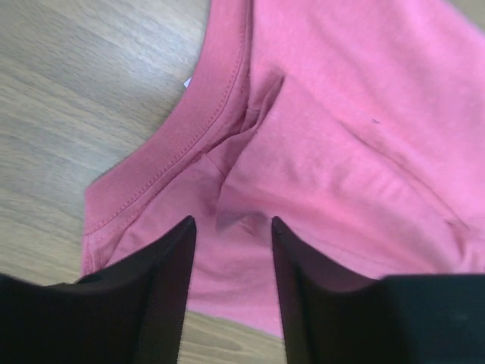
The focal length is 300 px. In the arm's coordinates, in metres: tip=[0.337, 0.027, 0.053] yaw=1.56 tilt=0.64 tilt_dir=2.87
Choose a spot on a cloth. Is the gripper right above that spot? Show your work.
Cloth: at (327, 115)
Going straight down, the gripper lands at: (225, 207)
Gap right in the picture ~ 0.058 m
Gap up in the picture ~ 0.052 m
Picture right, in the arm's axes = (cos(yaw), sin(yaw)) = (cos(1.56), sin(1.56)) = (0.011, 1.000)
Picture up, in the arm's axes = (-sin(yaw), cos(yaw)) = (-1.000, 0.011)
Move = gap right * picture right + gap up * picture up = 0.058 * (0.011, 1.000) + 0.052 * (-1.000, 0.011) = (-0.051, 0.059) m
Target = tip + move = (0.337, 0.027) + (-0.051, 0.059) = (0.286, 0.086) m
Length of the move = sqrt((-0.051)**2 + 0.059**2) = 0.078 m
Lined up (within 0.02 m)? 0.078 >= 0.02, so no
